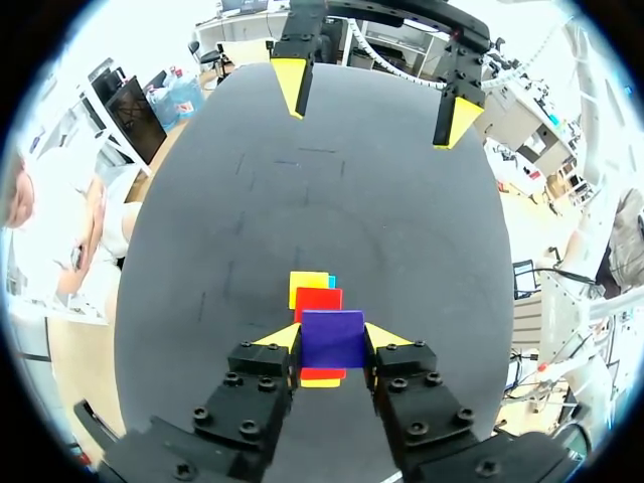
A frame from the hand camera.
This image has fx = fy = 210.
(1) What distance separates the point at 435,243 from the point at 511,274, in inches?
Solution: Just about 7.5in.
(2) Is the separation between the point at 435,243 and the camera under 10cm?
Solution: no
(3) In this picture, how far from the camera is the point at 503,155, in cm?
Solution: The depth is 125.2cm.
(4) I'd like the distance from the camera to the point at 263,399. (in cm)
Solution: It's 5.0cm away.
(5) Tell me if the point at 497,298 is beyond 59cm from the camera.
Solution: no
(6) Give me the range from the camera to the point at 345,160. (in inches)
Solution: 12.4in.
